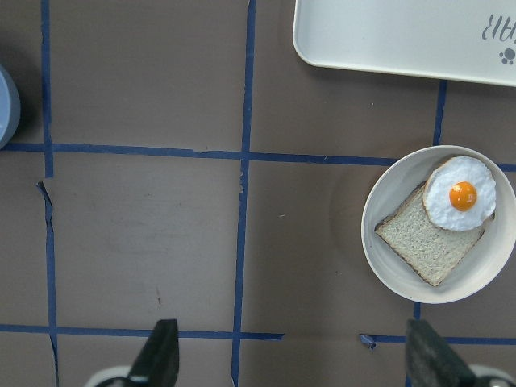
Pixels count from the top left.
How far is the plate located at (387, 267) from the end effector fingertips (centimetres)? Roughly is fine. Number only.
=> 36
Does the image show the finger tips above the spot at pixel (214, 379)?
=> yes
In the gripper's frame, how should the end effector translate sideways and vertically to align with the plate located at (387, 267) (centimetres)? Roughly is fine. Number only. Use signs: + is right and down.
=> (15, 7)
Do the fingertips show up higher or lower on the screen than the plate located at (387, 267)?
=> lower
